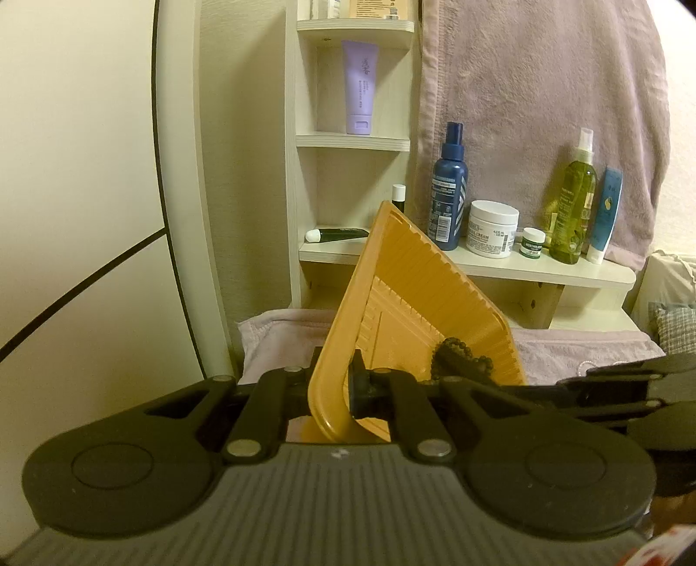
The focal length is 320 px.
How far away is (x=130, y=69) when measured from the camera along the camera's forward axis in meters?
0.285

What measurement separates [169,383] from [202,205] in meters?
0.296

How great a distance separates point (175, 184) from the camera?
16.17 inches

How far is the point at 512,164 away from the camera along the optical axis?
0.357 meters

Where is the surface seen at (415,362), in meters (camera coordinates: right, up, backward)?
(0.068, -0.079, -0.281)

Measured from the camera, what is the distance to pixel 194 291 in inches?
19.51

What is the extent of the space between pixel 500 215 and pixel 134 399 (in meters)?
0.541

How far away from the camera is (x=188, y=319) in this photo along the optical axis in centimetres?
52.0

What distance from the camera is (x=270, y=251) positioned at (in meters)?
0.490

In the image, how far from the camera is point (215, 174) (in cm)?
43.5

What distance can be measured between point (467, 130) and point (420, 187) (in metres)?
0.098

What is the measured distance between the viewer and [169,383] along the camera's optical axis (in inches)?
18.19

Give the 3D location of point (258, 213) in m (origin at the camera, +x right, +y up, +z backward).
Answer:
(-0.121, 0.091, -0.461)

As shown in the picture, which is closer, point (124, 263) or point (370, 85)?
point (370, 85)

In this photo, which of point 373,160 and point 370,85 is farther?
point 373,160

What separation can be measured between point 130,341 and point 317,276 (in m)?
0.280

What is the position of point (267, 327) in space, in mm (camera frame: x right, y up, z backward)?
(-95, -67, -407)

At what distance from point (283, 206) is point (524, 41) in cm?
41.0

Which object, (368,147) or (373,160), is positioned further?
(373,160)

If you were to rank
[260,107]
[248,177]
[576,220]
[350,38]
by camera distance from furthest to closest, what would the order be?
[248,177]
[260,107]
[576,220]
[350,38]

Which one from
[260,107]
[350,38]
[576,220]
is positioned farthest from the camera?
[260,107]

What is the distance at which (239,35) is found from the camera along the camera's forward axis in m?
0.336

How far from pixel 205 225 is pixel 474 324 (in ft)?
1.284
